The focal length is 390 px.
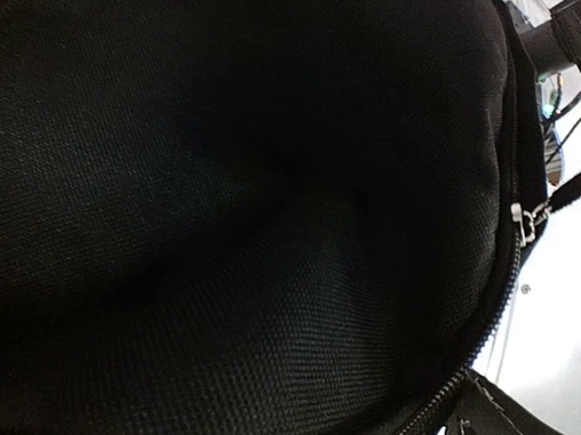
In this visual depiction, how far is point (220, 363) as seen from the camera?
6.9cm

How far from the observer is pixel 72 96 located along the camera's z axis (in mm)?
99

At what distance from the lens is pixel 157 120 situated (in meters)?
0.108

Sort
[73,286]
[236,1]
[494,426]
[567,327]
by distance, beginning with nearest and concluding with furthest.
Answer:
[494,426]
[73,286]
[236,1]
[567,327]

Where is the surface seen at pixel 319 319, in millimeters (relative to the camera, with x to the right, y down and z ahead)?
(6, 22, 83)

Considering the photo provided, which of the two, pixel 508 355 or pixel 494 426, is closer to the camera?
pixel 494 426

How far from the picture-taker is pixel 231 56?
0.114m

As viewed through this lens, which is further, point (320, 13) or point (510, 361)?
point (510, 361)

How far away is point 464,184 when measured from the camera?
0.315 feet

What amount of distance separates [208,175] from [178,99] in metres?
0.026

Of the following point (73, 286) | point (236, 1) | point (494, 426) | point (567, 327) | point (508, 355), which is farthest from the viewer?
point (567, 327)

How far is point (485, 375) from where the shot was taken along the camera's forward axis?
0.289 metres

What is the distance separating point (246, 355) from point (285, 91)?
7.8cm

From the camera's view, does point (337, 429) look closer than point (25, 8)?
Yes

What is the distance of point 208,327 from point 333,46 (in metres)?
0.087

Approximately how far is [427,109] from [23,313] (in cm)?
12.6

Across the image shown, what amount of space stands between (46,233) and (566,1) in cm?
48.0

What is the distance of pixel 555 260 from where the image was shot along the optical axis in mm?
372

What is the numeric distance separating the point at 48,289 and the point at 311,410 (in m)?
0.074

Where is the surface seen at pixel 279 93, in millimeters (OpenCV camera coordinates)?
(-3, -38, 114)

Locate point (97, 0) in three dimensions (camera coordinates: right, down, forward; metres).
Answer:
(-0.065, -0.071, 0.104)

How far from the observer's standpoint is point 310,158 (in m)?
0.112

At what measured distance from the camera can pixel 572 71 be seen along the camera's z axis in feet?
1.607
